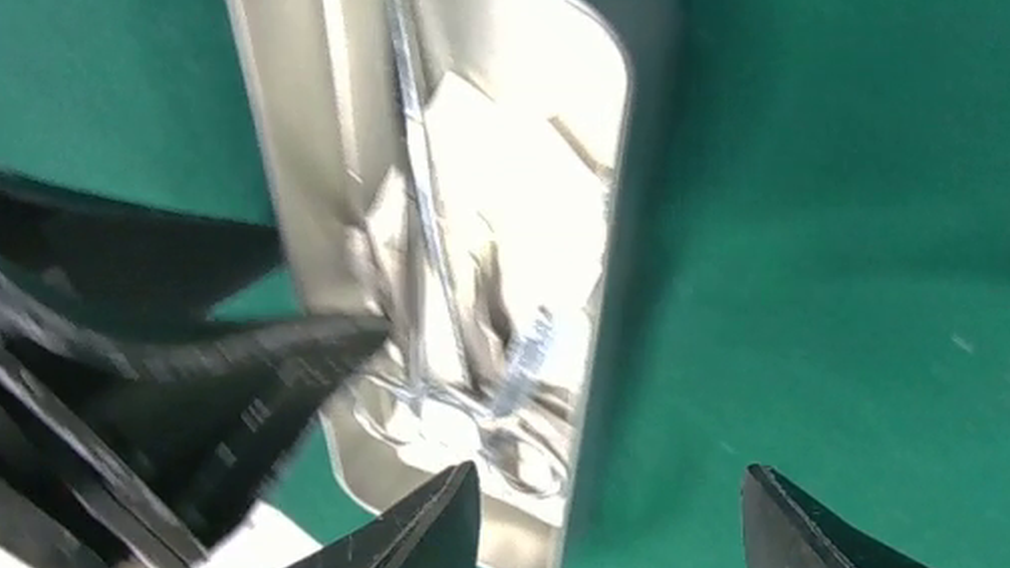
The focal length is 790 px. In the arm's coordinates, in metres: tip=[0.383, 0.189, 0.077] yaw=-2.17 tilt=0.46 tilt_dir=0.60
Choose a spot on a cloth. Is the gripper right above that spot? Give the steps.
Cloth: pixel (922, 189)
Spot straight below the gripper: (719, 301)
Gap right in the picture: about 0.039 m
Gap up in the picture: about 0.039 m
Picture right, in the arm's axes = (cos(yaw), sin(yaw)) = (cos(-2.17), sin(-2.17)) = (-0.564, -0.826)
Picture up, in the arm's axes = (-sin(yaw), cos(yaw)) = (0.826, -0.564)
Move = gap right * picture right + gap up * picture up = 0.039 * (-0.564, -0.826) + 0.039 * (0.826, -0.564) = (0.010, -0.054) m
Target = tip + move = (0.383, 0.189) + (0.010, -0.054) = (0.393, 0.135) m
Length of the move = sqrt(0.010^2 + (-0.054)^2) = 0.055 m
Lined up (within 0.02 m)? 0.055 >= 0.02, so no
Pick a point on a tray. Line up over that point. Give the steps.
Tray: pixel (631, 69)
Spot straight below the gripper: (719, 301)
Gap right in the picture: about -0.011 m
Gap up in the picture: about 0.064 m
Picture right, in the arm's axes = (cos(yaw), sin(yaw)) = (cos(-2.17), sin(-2.17)) = (-0.564, -0.826)
Picture up, in the arm's axes = (-sin(yaw), cos(yaw)) = (0.826, -0.564)
Move = gap right * picture right + gap up * picture up = -0.011 * (-0.564, -0.826) + 0.064 * (0.826, -0.564) = (0.059, -0.027) m
Target = tip + move = (0.383, 0.189) + (0.059, -0.027) = (0.442, 0.162) m
Length of the move = sqrt(0.059^2 + (-0.027)^2) = 0.065 m
Lined up before moving (within 0.02 m)? 0.065 >= 0.02, so no
